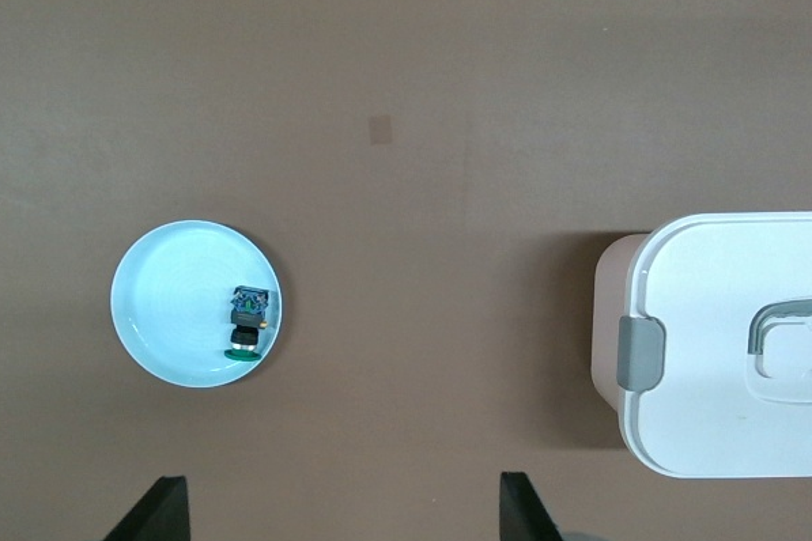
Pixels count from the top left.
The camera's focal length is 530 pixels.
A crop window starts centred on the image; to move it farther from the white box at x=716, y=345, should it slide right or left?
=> left
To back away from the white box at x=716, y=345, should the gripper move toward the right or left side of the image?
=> left
